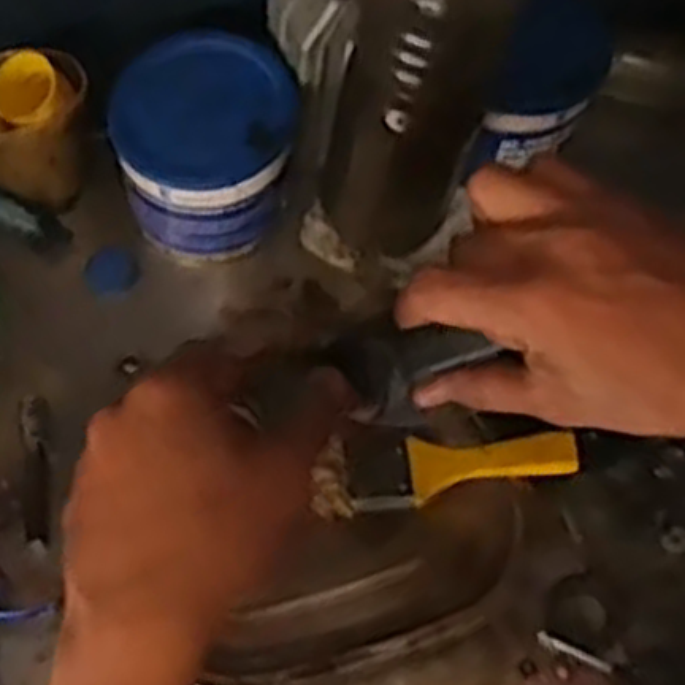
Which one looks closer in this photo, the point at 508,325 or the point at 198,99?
the point at 508,325

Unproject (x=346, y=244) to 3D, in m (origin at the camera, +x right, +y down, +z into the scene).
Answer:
(0.001, -0.059, 0.711)

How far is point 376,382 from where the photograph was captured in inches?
20.99

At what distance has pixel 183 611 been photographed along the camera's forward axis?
39.7 cm

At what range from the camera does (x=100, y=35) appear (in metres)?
0.673

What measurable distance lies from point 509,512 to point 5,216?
0.340 m

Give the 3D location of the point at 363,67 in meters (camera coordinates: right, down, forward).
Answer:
(0.010, -0.137, 0.585)

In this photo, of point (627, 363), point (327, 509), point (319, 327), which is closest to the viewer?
point (627, 363)

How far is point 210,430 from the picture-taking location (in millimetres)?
427

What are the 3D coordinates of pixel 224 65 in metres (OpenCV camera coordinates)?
(-0.066, -0.156, 0.653)

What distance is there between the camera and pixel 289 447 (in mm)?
439

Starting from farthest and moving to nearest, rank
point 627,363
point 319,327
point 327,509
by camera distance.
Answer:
point 319,327 > point 327,509 > point 627,363

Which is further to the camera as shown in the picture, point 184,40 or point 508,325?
point 184,40

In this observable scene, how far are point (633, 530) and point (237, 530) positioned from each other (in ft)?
0.998

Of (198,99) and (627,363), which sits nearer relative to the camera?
(627,363)

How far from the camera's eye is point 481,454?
0.636m

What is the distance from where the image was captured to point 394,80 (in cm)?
57.7

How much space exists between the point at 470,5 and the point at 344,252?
0.663 ft

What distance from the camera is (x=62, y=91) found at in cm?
64.6

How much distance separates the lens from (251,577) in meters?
0.407

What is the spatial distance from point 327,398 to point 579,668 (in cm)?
23.5

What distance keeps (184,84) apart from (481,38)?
0.560ft

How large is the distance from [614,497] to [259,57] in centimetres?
30.7
